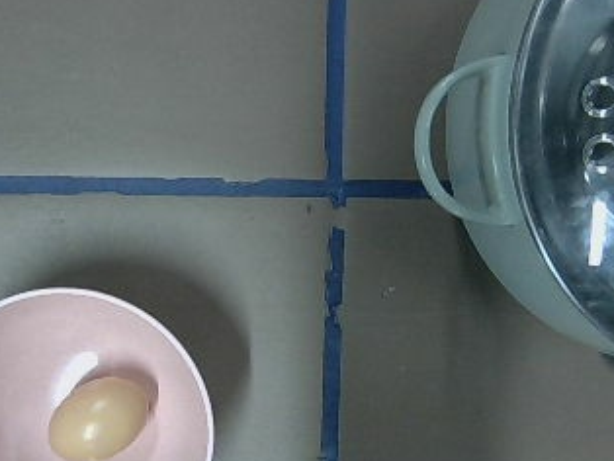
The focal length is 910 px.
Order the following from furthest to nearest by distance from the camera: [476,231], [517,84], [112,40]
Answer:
[112,40] → [476,231] → [517,84]

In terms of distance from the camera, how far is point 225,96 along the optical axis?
50.7cm

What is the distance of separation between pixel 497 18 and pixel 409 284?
0.533 ft

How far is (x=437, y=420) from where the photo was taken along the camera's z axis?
0.53 metres

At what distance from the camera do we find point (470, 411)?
1.737ft

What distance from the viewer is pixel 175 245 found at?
0.51 meters

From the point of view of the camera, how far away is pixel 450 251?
52.1 cm

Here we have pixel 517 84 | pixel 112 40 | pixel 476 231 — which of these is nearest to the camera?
pixel 517 84

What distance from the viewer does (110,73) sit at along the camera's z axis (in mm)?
502

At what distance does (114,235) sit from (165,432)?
116 mm

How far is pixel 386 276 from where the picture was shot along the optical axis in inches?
20.47

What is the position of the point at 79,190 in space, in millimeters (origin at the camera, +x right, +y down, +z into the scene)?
(-128, -23, 506)

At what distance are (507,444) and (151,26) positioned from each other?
0.31m

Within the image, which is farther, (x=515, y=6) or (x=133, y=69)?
(x=133, y=69)

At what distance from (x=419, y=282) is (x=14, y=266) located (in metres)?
0.23

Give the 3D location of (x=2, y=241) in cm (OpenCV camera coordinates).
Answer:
(-17.2, 0.6, 50.5)

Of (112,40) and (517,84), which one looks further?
(112,40)

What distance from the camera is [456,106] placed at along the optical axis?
42.7 centimetres

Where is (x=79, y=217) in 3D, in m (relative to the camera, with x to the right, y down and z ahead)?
(-0.129, -0.007, 0.507)

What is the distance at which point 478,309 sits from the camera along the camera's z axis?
0.53 meters

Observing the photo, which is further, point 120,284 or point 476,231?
point 120,284

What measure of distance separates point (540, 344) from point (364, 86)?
7.03 inches

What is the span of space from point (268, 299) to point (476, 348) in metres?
0.12
